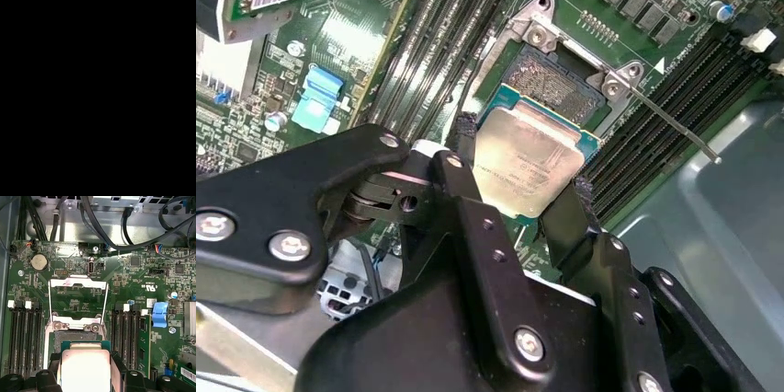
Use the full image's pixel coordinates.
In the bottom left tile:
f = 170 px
**Question:** Compute the depth of the blue clip near [159, 313] in camera coordinates.
**Answer:** 21.1 cm.

**Question:** In the real world, how long is the blue clip near [159, 313]?
**Answer:** 3.2 cm.

**Question:** how wide would u say the blue clip near [159, 313] is
**Answer:** 1.7 cm.

